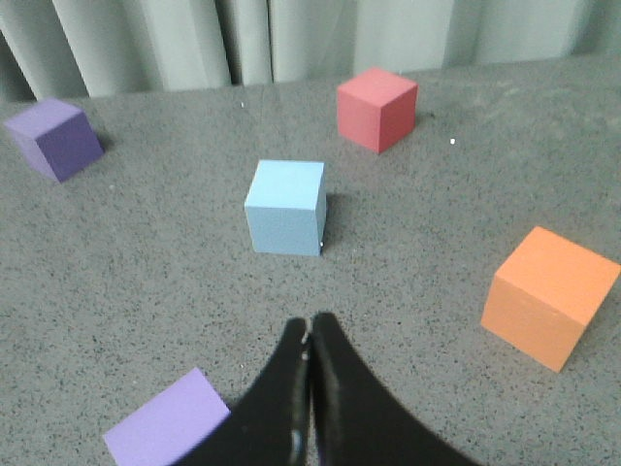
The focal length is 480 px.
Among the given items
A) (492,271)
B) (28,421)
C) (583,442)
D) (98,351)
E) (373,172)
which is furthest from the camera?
(373,172)

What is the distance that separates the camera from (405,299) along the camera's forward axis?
383 millimetres

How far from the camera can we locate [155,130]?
0.583 metres

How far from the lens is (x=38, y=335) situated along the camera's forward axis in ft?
1.262

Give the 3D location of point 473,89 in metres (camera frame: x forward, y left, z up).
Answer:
(0.593, -0.204, 0.163)

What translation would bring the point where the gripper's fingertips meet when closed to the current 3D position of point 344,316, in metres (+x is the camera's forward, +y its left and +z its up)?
(0.260, -0.027, -0.042)

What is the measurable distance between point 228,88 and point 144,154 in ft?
0.523

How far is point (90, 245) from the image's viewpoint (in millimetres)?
452

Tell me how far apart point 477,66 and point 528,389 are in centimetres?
44.9

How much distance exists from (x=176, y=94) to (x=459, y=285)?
1.476ft

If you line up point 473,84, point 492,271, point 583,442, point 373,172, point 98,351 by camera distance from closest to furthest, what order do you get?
point 583,442, point 98,351, point 492,271, point 373,172, point 473,84

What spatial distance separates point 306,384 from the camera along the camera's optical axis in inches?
3.34

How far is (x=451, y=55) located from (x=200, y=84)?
1.128 feet

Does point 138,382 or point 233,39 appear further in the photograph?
point 233,39

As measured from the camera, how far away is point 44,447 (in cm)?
32.2

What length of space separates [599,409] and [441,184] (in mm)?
234

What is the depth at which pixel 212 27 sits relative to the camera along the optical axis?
607mm

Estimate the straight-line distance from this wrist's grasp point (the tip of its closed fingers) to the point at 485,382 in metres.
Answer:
0.256

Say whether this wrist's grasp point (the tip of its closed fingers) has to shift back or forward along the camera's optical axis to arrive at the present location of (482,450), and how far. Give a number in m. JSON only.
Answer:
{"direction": "forward", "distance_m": 0.183}

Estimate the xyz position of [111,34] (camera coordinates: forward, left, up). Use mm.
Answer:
(621, 253, 241)

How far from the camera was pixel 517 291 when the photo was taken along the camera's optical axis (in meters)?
0.312

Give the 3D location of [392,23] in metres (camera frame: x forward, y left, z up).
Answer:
(0.635, -0.112, 0.261)

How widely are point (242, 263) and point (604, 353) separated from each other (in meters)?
0.285

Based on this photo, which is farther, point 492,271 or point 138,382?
point 492,271

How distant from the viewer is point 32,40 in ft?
2.042

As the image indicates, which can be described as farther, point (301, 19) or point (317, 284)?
point (301, 19)

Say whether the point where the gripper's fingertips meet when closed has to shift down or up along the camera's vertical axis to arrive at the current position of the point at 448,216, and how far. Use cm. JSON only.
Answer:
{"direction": "up", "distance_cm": 3.6}
